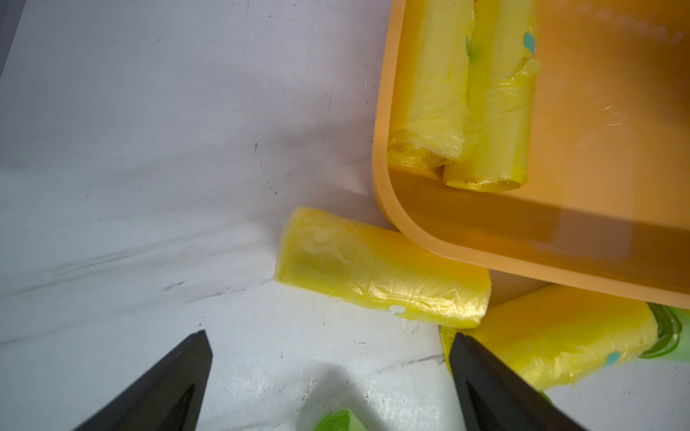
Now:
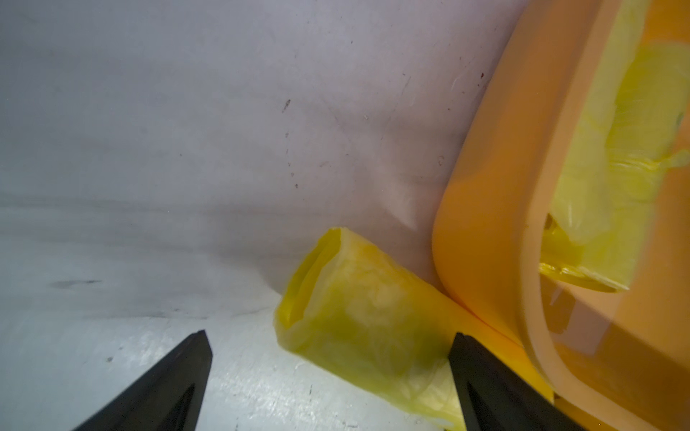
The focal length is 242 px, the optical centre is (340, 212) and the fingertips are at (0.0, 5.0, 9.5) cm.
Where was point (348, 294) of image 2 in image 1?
[299, 239]
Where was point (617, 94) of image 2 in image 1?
[467, 47]
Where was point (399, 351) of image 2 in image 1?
[343, 263]
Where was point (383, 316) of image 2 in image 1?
[325, 246]
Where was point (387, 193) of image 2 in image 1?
[338, 176]
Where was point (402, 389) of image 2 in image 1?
[354, 289]
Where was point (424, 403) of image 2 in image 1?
[373, 295]
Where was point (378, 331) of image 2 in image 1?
[324, 255]
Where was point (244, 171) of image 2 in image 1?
[242, 195]
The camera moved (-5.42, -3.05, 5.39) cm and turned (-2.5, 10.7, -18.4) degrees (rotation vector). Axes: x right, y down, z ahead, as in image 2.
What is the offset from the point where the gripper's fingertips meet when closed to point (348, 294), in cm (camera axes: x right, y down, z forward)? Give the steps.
Same point in image 1: (299, 239)
Lens distortion: small
With the camera's turn undone = (299, 239) rotated by (2.5, -10.7, 18.4) degrees = (246, 207)
Parallax in x = 246 − 348 = -102 px
Pixels from centre = 246 − 340 = -94 px
Depth = (focal length × move right − pixels from centre × move ahead) / parallax = (242 × (-5.42) − (-94) × 5.39) / (-102) = (-1311.64 − (-506.66)) / (-102) = -804.98 / (-102) = 7.9 cm
Right of the camera ≈ 0.2 cm
Down from the camera ≈ 2.5 cm
Offset = (right, down, depth) − fingertips = (0.2, 2.5, 7.9) − (0.0, 5.0, 9.5) = (0.2, -2.5, -1.6) cm
Is that point where the fingertips would close? no
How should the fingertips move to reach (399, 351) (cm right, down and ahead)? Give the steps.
Same point in image 1: (343, 263)
Lens distortion: small
With the camera's turn undone = (343, 263) rotated by (2.5, -10.7, 18.4) degrees = (283, 244)
Parallax in x = 283 − 399 = -116 px
Pixels from centre = 283 − 340 = -57 px
Depth = (focal length × move right − pixels from centre × move ahead) / parallax = (242 × (-5.42) − (-57) × 5.39) / (-116) = (-1311.64 − (-307.23)) / (-116) = -1004.41 / (-116) = 8.7 cm
Right of the camera ≈ 2.1 cm
Down from the camera ≈ 4.6 cm
Offset = (right, down, depth) − fingertips = (2.1, 4.6, 8.7) − (0.0, 5.0, 9.5) = (2.1, -0.4, -0.8) cm
Is that point where the fingertips would close? maybe
